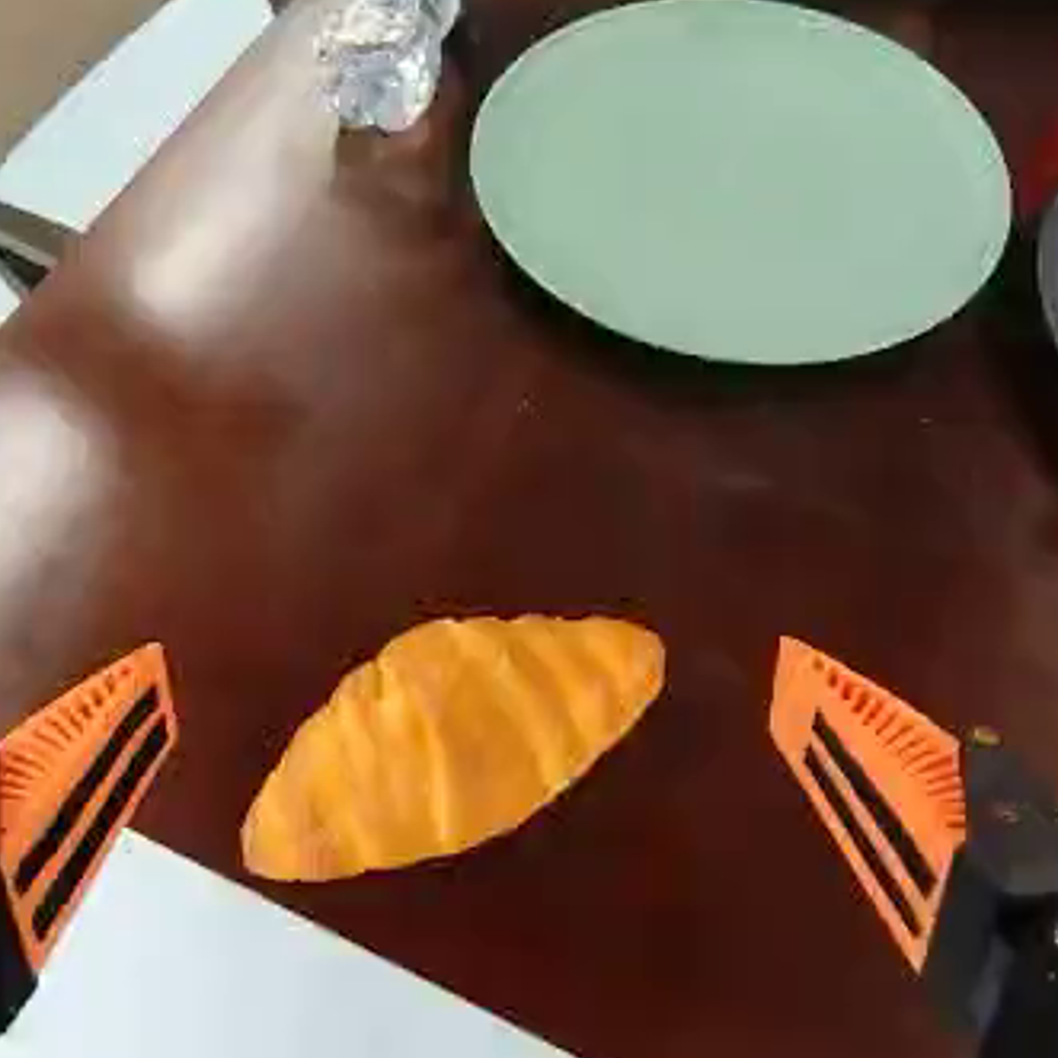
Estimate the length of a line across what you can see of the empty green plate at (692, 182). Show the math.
Actual span ≈ 25.5 cm
Edges: (474, 182), (1008, 182)
Span in pixels = 1008 - 474 = 534 px
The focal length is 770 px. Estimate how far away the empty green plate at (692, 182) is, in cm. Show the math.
Depth = focal length × actual span / span in pixels = 770 × 25.5 / 534 = 36.8 cm
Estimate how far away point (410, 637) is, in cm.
24.9
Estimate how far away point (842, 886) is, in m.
0.241
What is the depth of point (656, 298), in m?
0.347
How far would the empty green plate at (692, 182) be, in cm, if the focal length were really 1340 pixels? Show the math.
Depth = focal length × actual span / span in pixels = 1340 × 25.5 / 534 = 64.0 cm
